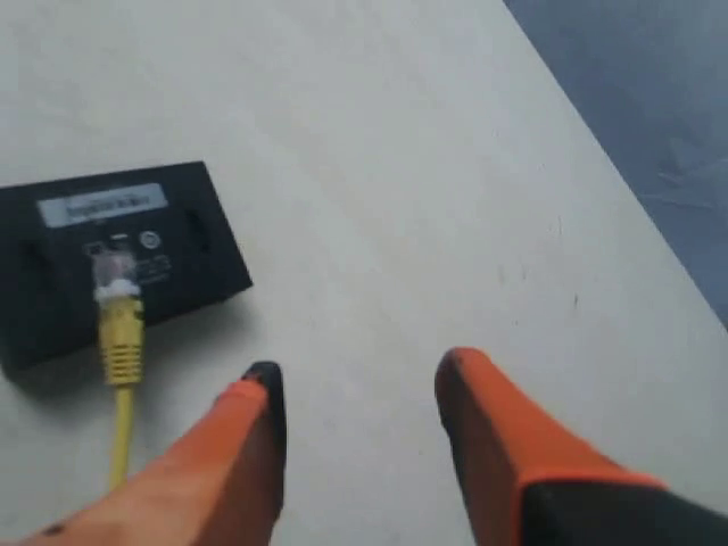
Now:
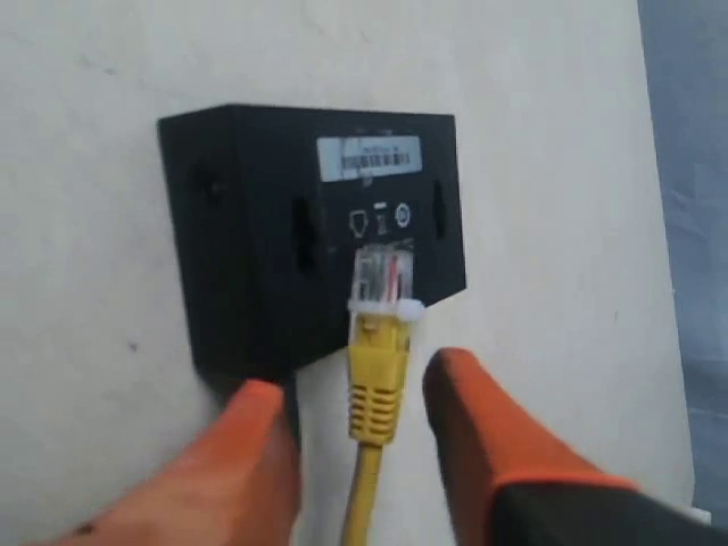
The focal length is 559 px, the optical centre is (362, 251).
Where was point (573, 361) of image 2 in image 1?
[518, 349]
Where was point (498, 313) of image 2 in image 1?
[377, 313]
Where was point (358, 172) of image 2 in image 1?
[88, 216]
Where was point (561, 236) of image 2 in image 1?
[461, 238]
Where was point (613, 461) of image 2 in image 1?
[631, 447]
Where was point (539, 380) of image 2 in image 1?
hidden
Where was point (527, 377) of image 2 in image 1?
hidden
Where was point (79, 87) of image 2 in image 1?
out of view
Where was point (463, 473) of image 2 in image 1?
on the gripper
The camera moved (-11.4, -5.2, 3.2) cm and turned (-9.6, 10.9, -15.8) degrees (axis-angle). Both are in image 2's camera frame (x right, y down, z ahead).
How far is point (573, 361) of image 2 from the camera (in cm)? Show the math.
Match in image 1: (518, 349)
Lens distortion: small
With the camera's turn undone = (518, 349) rotated by (9.6, -10.9, 15.8) degrees = (389, 276)
Disparity in x = 389 − 573 = -184 px
Pixels from centre = 389 − 362 = 27 px
Depth = (focal length × move right − pixels from centre × move ahead) / disparity = (559 × (-11.4) − 27 × 3.2) / (-184) = (-6372.6 − 86.4) / (-184) = -6459 / (-184) = 35.1 cm
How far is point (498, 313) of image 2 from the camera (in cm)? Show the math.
Match in image 1: (377, 313)
Lens distortion: small
With the camera's turn undone = (377, 313) rotated by (9.6, -10.9, 15.8) degrees = (266, 207)
Disparity in x = 266 − 498 = -232 px
Pixels from centre = 266 − 362 = -96 px
Depth = (focal length × move right − pixels from centre × move ahead) / disparity = (559 × (-11.4) − (-96) × 3.2) / (-232) = (-6372.6 − (-307.2)) / (-232) = -6065.4 / (-232) = 26.1 cm
